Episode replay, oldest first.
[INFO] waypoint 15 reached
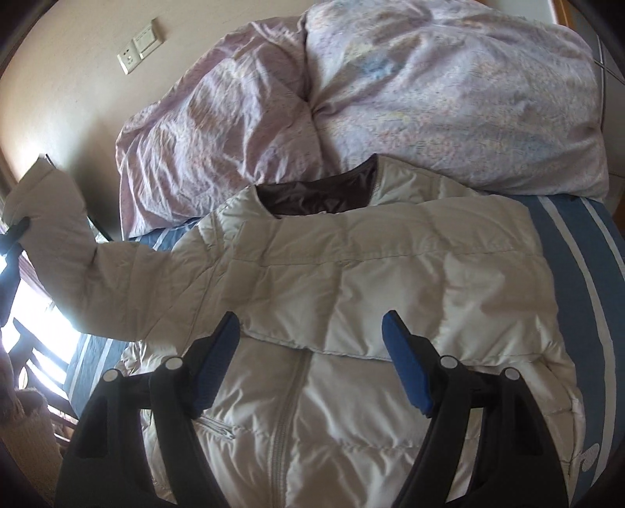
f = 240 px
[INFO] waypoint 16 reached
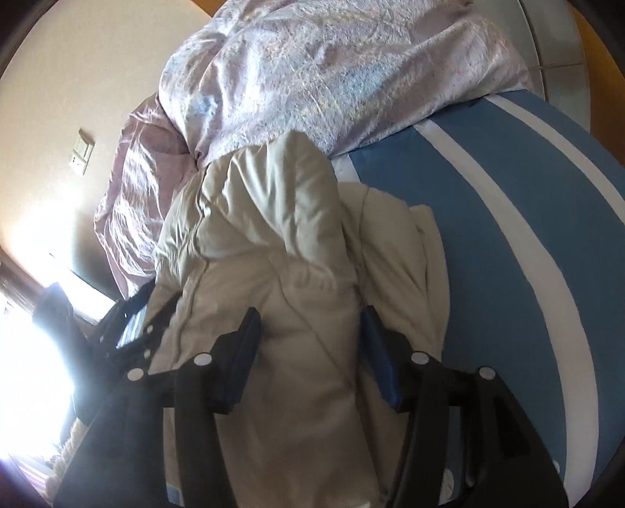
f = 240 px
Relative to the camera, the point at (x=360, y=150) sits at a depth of 31.2 cm.
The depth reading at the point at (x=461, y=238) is 16.5 cm.
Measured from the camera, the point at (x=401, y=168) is 24.6 cm away.
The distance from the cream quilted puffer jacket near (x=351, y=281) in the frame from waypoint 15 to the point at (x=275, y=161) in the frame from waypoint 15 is 23.2 cm.
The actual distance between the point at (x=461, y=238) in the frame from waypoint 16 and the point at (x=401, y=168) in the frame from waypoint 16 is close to 11.9 cm.
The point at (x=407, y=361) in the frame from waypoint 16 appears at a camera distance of 7.4 cm.
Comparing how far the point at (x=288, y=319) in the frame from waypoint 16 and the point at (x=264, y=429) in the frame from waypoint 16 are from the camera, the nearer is the point at (x=264, y=429) in the frame from waypoint 16.
